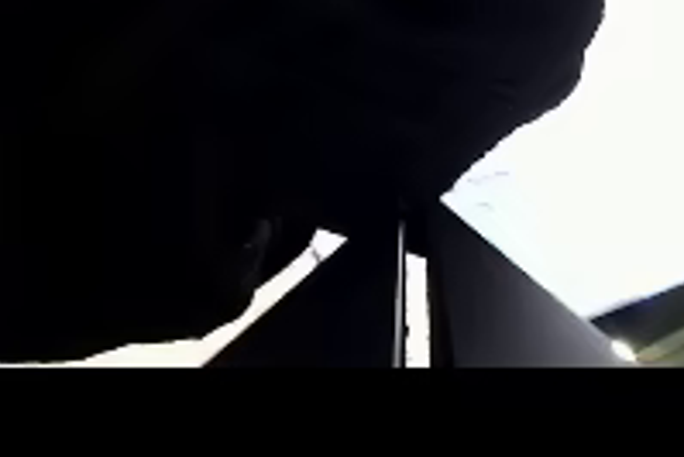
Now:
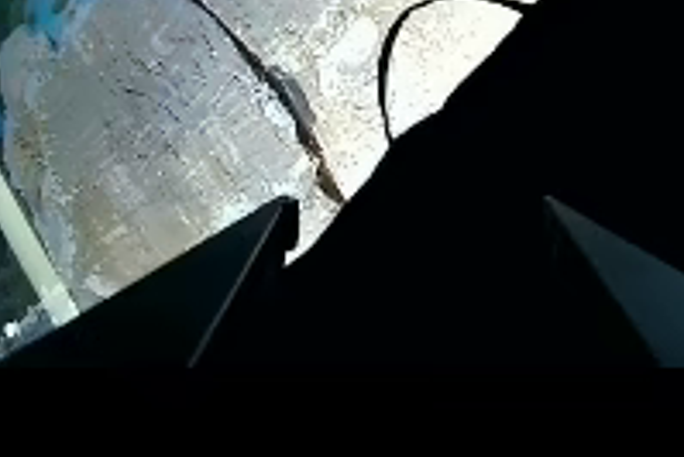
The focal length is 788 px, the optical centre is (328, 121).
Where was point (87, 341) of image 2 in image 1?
on the gripper
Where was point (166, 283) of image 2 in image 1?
on the gripper
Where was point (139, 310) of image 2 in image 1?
on the gripper
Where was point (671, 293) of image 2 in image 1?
on the gripper
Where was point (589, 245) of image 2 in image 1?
on the gripper
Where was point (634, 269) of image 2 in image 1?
on the gripper
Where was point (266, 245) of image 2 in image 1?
on the gripper
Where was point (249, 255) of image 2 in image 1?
on the gripper
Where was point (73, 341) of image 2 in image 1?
on the gripper
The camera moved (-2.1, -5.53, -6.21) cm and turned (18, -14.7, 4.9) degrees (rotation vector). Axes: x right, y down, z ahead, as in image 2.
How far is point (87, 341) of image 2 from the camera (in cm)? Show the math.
Same point in image 1: it moves with the camera, so can't triangulate
Depth by eye ~ 10.7 cm
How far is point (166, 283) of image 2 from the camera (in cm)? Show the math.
Same point in image 1: it moves with the camera, so can't triangulate
Depth by eye ~ 12.7 cm
